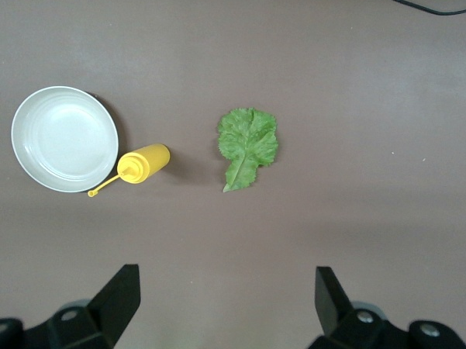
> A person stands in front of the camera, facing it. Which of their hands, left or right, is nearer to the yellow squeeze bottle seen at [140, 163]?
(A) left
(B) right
(B)
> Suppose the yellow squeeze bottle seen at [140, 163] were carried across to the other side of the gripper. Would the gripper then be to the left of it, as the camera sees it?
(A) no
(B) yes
(B)
